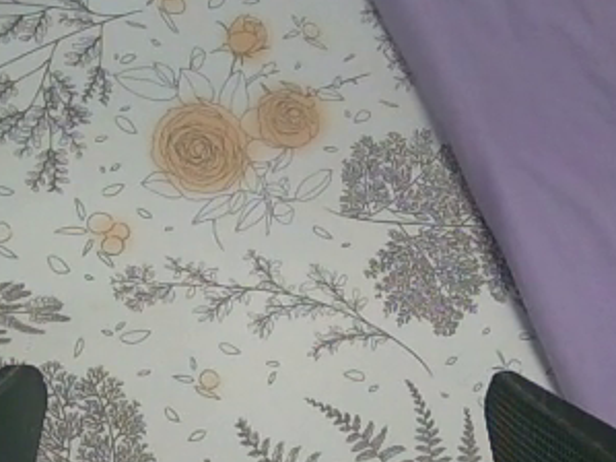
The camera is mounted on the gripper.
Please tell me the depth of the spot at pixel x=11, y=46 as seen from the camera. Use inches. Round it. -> 12 inches
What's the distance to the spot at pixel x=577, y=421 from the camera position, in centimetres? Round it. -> 11 centimetres
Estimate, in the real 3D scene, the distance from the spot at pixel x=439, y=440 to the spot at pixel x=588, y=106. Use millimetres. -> 173 millimetres
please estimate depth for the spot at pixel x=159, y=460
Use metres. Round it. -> 0.29 metres
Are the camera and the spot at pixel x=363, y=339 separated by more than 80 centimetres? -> no
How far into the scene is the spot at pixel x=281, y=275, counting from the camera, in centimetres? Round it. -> 32 centimetres
